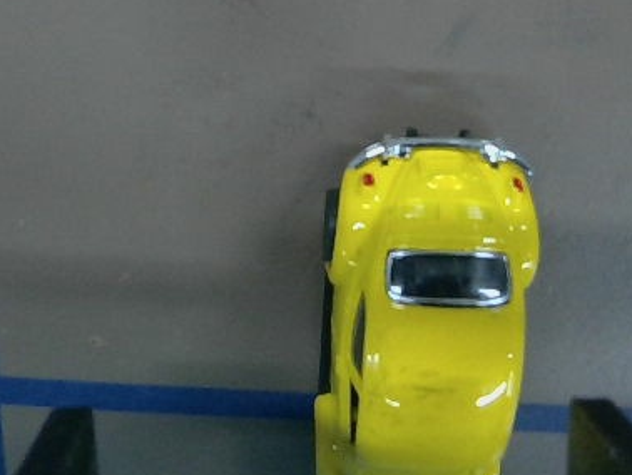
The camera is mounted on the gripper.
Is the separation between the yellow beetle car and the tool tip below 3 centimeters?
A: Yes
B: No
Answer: B
